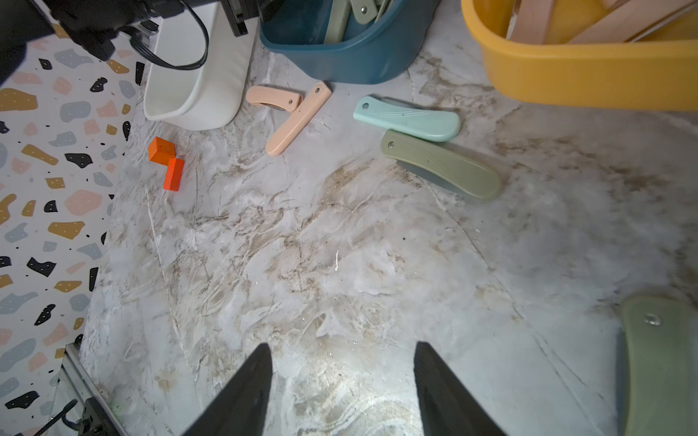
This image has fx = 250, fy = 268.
Operator question: is the green knife at pixel (461, 174) to the gripper's left in this view? Reply YES or NO.
NO
Robot: what's my move to the yellow tub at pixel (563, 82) in my own frame, on all axes, in millimeters?
117 mm right, then 89 mm up, then 86 mm forward
Up or down from the gripper's aim in the wrist cam: how far to the green knife at pixel (461, 174), in millimeters?
34 mm up
